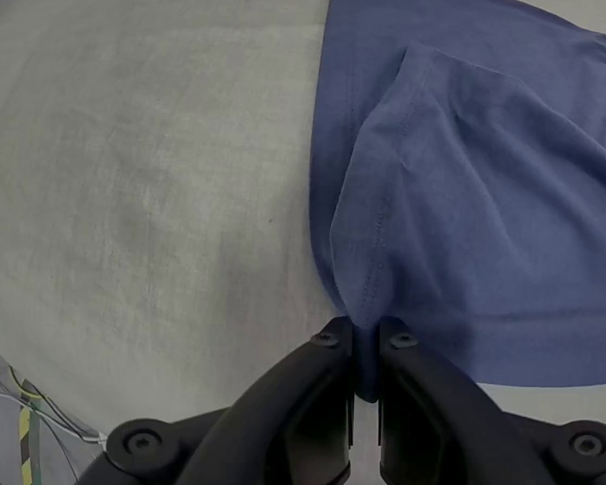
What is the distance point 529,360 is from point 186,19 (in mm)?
309

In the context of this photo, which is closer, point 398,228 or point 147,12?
point 398,228

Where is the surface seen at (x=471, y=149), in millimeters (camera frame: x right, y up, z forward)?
(88, 48, 139)

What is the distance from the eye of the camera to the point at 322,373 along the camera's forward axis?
0.270ft

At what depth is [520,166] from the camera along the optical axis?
5.25 inches

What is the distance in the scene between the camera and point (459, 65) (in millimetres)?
152

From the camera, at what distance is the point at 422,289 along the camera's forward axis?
122mm

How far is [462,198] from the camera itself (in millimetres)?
129

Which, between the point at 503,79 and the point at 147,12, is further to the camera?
the point at 147,12

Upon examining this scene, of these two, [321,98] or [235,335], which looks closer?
[235,335]

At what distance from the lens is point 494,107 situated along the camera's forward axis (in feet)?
0.469

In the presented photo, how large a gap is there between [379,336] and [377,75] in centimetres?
14.0

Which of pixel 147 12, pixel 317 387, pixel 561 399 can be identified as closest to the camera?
pixel 317 387

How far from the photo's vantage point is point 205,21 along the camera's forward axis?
0.594 ft

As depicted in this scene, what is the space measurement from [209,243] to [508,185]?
0.150 m

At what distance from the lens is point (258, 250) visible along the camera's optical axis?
0.128 metres

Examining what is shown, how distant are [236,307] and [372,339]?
54mm

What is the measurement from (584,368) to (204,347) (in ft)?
0.602

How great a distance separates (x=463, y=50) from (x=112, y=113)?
23.6 centimetres

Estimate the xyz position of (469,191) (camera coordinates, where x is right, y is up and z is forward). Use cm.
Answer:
(7.9, 2.2, 12.9)

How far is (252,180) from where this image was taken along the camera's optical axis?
0.138 m

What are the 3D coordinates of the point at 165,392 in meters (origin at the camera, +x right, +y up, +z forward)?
(-0.059, -0.063, 0.113)

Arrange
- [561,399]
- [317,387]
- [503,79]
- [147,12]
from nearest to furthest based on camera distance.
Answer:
[317,387] < [561,399] < [503,79] < [147,12]
